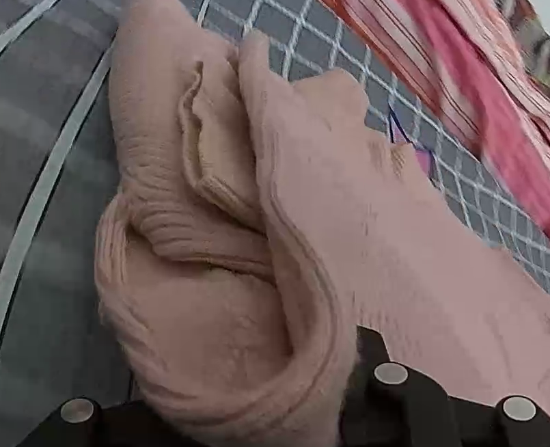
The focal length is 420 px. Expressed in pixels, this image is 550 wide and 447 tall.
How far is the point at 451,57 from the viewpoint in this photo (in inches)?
17.48

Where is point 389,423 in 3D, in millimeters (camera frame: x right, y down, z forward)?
(22, 40, 74)

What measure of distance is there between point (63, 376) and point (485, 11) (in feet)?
1.88

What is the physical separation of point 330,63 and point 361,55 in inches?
2.17

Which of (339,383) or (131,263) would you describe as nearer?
(339,383)

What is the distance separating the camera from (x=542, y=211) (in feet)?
1.85

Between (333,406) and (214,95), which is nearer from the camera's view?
(333,406)

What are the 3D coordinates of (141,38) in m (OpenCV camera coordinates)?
(-0.055, -0.074, 0.153)

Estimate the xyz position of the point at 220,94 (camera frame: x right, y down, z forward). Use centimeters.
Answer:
(-2.0, -4.7, 14.8)

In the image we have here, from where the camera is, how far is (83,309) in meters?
0.11

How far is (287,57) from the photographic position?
1.089 feet

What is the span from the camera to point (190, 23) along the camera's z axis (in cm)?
16.9

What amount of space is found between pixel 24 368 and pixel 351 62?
1.218ft

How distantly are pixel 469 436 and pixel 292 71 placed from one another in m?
0.31

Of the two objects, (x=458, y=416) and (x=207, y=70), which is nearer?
(x=458, y=416)

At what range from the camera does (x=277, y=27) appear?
332 mm

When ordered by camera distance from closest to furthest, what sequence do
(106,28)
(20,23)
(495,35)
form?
(20,23), (106,28), (495,35)

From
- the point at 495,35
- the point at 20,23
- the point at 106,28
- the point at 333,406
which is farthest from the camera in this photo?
the point at 495,35

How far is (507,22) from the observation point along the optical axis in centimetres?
52.3

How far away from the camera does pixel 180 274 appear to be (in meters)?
0.11

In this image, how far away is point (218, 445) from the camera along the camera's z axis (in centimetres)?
7.0

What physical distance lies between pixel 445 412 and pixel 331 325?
0.097 ft
